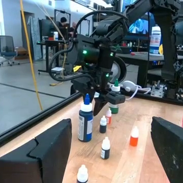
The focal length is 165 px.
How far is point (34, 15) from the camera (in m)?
4.514
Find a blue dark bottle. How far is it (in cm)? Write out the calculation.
Pixel: (85, 120)
Edges: (84, 142), (87, 94)
Apparent span = sqrt((87 - 84)^2 + (142 - 94)^2) = 48 px
Physical span ≈ 11.7 cm
Depth = focal length * physical span / apparent span = 165 * 11.7 / 48 = 40.2 cm
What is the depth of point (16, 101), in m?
2.362
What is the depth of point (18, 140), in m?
0.395
